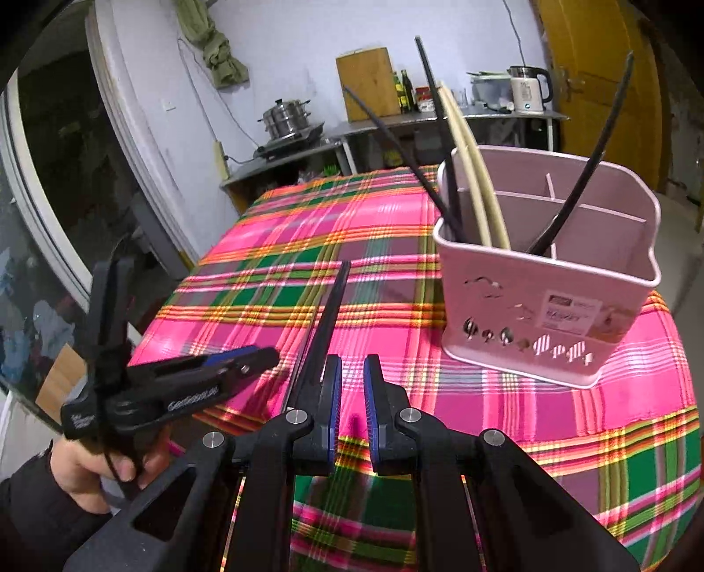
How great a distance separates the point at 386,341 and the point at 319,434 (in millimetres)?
169

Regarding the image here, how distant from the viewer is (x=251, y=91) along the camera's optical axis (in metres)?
1.300

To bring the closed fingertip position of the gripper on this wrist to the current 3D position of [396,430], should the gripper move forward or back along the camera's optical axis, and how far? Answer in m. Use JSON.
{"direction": "back", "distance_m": 0.054}

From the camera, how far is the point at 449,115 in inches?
5.21

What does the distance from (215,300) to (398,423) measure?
0.373m

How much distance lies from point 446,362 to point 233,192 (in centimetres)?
154.7

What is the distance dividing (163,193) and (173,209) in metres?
0.103

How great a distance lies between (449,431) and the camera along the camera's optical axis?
70 millimetres

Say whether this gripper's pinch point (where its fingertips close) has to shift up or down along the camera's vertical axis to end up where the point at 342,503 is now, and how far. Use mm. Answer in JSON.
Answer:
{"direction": "down", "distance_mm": 106}

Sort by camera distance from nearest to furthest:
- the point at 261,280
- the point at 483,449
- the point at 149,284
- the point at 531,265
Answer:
the point at 483,449 < the point at 531,265 < the point at 261,280 < the point at 149,284

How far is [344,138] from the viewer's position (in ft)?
3.619

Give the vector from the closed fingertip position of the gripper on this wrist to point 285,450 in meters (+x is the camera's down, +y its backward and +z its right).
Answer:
(0.006, 0.065, -0.019)

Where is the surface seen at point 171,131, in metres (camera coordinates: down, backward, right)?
(-0.819, -0.952, -0.889)

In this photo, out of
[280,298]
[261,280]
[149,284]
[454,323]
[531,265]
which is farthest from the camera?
[149,284]

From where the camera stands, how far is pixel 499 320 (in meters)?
0.158

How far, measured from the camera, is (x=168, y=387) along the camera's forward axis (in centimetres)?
12.2

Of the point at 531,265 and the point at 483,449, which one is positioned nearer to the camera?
the point at 483,449

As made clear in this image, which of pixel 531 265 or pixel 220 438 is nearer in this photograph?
pixel 220 438

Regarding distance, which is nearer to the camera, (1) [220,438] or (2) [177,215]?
(1) [220,438]

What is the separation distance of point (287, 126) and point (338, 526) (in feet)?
4.998

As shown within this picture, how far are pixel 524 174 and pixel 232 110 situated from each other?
191.2 centimetres

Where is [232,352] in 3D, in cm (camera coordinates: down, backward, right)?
(4.8, -21.1, -9.9)

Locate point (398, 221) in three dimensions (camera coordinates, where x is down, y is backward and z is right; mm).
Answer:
(-103, -368, 69)

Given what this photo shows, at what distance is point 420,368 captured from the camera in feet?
0.684

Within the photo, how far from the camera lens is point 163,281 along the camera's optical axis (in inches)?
85.88

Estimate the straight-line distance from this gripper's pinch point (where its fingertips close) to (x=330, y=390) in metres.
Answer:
0.035

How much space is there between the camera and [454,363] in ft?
0.666
